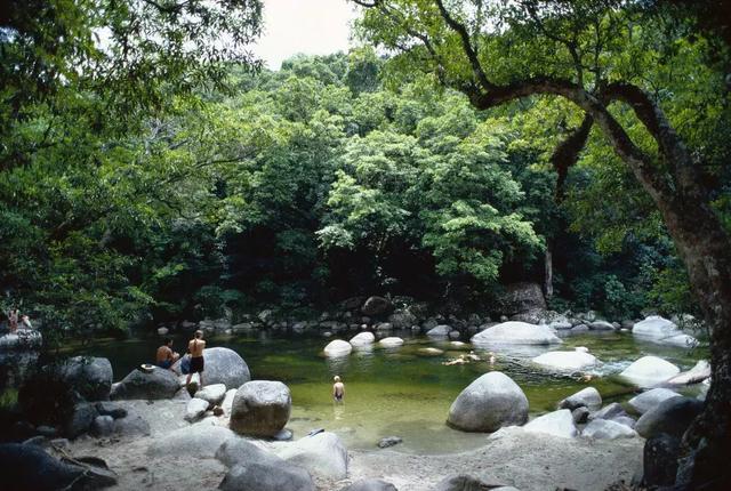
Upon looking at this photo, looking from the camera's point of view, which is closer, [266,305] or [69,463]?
[69,463]

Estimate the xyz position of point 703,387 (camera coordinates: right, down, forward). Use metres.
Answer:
(8.23, 3.47, 12.14)

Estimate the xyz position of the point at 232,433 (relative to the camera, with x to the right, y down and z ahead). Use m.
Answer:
(-2.38, 3.36, 8.91)

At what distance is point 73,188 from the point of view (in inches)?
380

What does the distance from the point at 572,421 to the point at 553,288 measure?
20.6 meters

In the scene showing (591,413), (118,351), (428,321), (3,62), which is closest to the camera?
(3,62)

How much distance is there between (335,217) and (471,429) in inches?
725

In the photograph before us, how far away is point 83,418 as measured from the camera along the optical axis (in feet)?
29.2

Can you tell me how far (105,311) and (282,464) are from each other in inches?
171

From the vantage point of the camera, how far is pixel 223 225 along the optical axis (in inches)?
995

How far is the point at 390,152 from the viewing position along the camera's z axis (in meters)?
26.3

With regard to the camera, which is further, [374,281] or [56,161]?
[374,281]

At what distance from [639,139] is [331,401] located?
9.11 m

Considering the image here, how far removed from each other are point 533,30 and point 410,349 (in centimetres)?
1374

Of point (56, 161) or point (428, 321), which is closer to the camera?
point (56, 161)

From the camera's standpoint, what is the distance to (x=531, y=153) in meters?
26.5

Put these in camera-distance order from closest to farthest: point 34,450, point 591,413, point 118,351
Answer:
point 34,450
point 591,413
point 118,351

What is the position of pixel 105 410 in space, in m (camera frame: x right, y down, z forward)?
(-4.97, 3.15, 9.52)

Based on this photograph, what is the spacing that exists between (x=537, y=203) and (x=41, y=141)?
2416 cm

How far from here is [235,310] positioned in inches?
1105

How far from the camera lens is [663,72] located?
8922 millimetres

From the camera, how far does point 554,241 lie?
29.4m

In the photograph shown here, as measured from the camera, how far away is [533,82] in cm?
816
